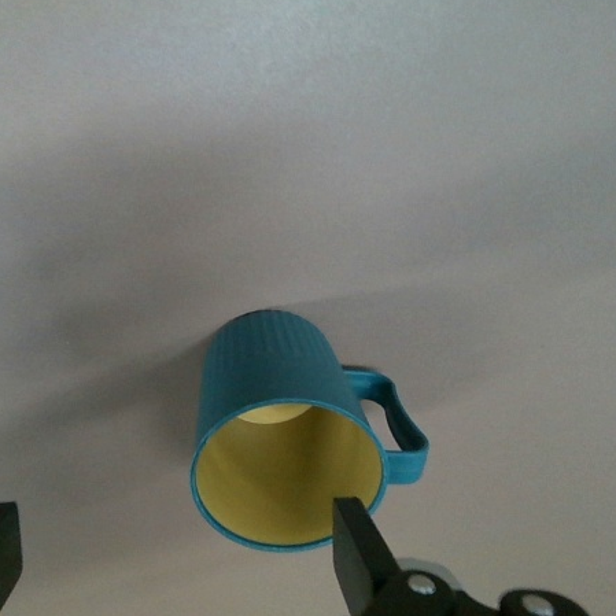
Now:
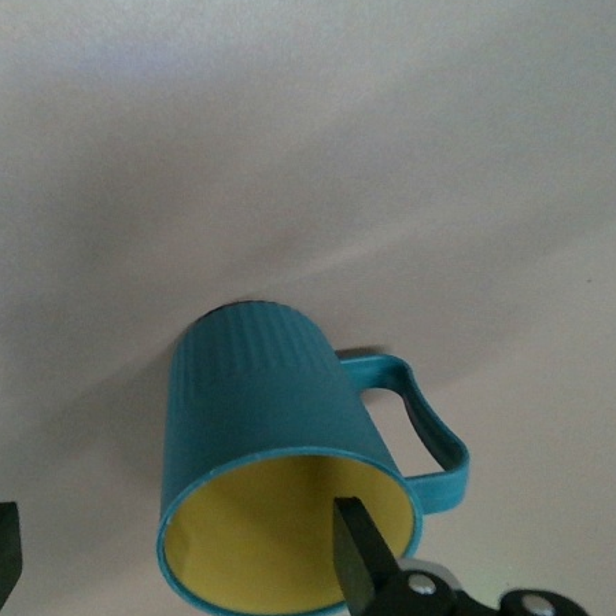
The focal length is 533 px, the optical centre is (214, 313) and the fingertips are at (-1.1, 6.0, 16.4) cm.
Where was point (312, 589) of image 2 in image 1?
[306, 527]
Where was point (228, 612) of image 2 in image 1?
[239, 537]
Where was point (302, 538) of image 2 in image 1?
[301, 487]
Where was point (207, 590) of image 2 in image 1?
[225, 518]
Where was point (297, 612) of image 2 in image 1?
[293, 544]
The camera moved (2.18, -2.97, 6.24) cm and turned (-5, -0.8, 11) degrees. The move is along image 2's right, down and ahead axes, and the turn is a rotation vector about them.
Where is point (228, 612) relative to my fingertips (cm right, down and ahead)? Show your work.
Match in image 1: (239, 537)
Lens distortion: small
With the camera's turn undone = (239, 537) rotated by (5, 0.8, -11) degrees = (282, 475)
Parallax in y = 475 − 612 = -137 px
Pixels from centre = 475 − 313 = 162 px
Depth = (focal length × move down − pixels from centre × move ahead) / parallax = (533 × (-2.97) − 162 × 6.24) / (-137) = (-1583.01 − 1010.88) / (-137) = -2593.89 / (-137) = 18.9 cm
Right of the camera = (x − centre x) × depth / focal length = (228 − 214) × 18.9 / 533 = 0.5 cm
Down from the camera = (y − centre y) × depth / focal length = (612 − 313) × 18.9 / 533 = 10.6 cm
From the fingertips = (right, down, depth) − fingertips = (0.5, 10.6, 18.9) − (-1.1, 6.0, 16.4) = (1.6, 4.6, 2.5) cm
Between the fingers? no
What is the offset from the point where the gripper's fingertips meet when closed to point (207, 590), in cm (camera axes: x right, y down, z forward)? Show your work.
Match in image 1: (225, 518)
Lens distortion: small
With the camera's turn undone = (225, 518) rotated by (5, 0.8, -11) degrees = (265, 460)
Parallax in y = 460 − 590 = -130 px
Pixels from centre = 460 − 313 = 147 px
Depth = (focal length × move down − pixels from centre × move ahead) / parallax = (533 × (-2.97) − 147 × 6.24) / (-130) = (-1583.01 − 917.28) / (-130) = -2500.29 / (-130) = 19.2 cm
Right of the camera = (x − centre x) × depth / focal length = (207 − 214) × 19.2 / 533 = -0.3 cm
Down from the camera = (y − centre y) × depth / focal length = (590 − 313) × 19.2 / 533 = 10.0 cm
From the fingertips = (right, down, depth) − fingertips = (-0.3, 10.0, 19.2) − (-1.1, 6.0, 16.4) = (0.8, 4.0, 2.8) cm
Between the fingers? no
